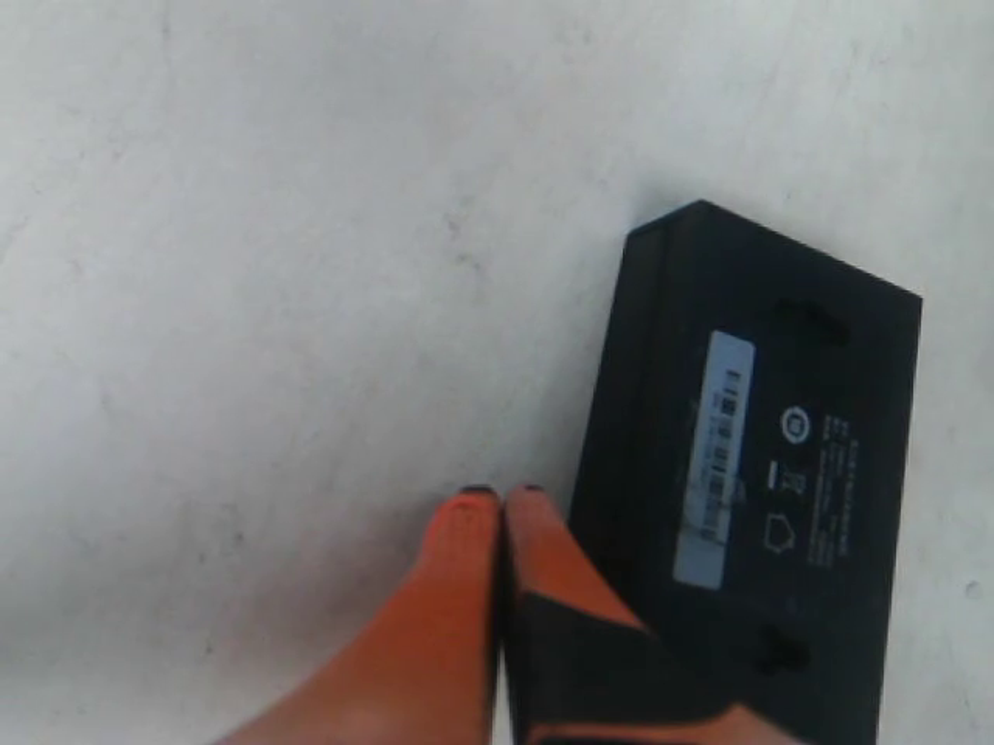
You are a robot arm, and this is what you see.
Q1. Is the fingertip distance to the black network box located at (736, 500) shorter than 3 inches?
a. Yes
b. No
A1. a. Yes

